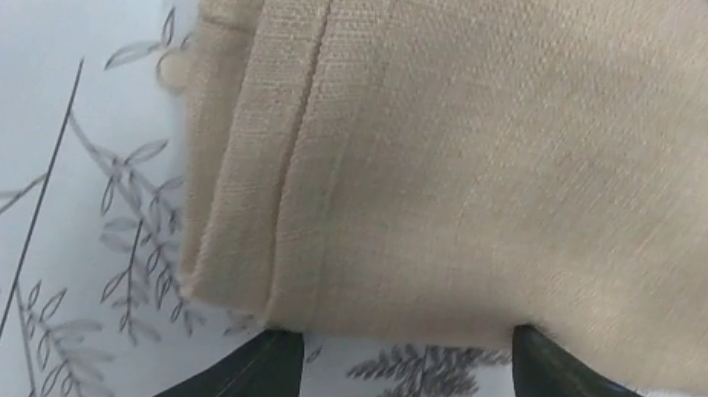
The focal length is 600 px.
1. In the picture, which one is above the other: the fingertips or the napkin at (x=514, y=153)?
the napkin at (x=514, y=153)
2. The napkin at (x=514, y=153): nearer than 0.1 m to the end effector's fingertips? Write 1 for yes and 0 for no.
1
